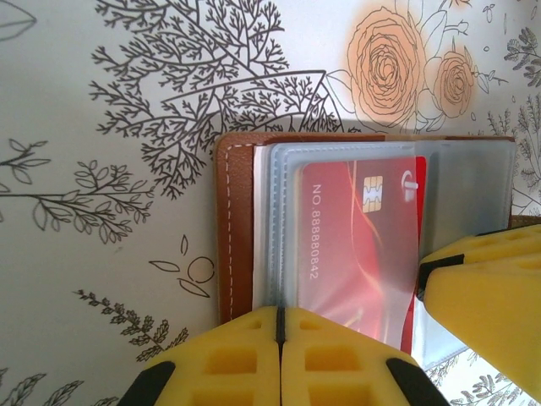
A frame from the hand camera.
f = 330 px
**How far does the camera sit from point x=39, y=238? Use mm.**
About 67 millimetres

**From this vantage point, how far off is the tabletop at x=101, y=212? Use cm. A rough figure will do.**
About 7 centimetres

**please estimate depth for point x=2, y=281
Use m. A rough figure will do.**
About 0.06 metres

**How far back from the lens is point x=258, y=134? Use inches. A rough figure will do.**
About 3 inches

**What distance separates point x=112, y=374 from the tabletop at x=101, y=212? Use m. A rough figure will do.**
About 0.04 metres

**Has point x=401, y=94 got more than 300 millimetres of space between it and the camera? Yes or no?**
No

